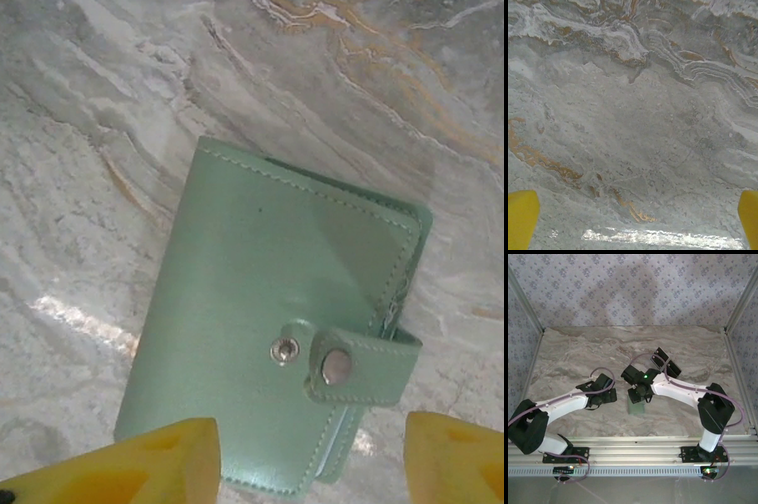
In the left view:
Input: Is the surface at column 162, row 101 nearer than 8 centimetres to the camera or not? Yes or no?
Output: No
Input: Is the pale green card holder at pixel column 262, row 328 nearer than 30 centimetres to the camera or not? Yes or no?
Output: Yes
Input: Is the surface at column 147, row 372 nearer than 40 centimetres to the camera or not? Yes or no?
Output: Yes
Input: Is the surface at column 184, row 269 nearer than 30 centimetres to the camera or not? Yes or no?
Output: Yes
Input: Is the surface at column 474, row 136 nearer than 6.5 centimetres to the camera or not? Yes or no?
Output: No
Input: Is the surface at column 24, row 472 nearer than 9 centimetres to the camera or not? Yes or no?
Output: No
